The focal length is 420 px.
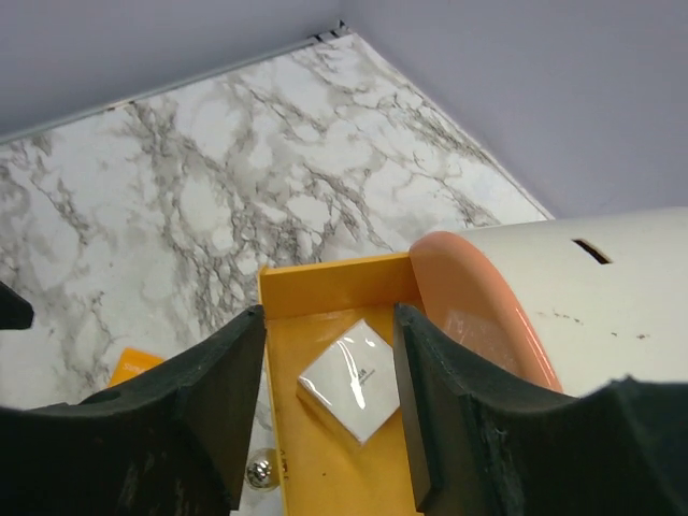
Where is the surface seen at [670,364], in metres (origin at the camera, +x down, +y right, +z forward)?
(0.041, 0.128, 0.165)

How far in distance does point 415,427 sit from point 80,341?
0.400 meters

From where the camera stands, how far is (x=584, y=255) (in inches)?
7.87

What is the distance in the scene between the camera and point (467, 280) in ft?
0.696

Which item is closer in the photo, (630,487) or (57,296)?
(630,487)

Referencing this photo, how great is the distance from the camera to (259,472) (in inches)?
9.11

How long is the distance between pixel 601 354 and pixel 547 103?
0.398 meters

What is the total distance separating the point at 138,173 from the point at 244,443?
470 millimetres

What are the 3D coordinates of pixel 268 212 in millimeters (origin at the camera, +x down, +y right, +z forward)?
(-56, -91, 487)

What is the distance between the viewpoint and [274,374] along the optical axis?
29.9 centimetres

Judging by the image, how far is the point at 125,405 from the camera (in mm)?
67

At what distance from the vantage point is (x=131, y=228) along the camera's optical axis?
459 millimetres

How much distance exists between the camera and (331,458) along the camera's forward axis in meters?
0.277

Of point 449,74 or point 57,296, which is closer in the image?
point 57,296

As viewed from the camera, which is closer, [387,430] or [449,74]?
[387,430]

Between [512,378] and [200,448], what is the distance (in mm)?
62

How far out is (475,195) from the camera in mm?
533
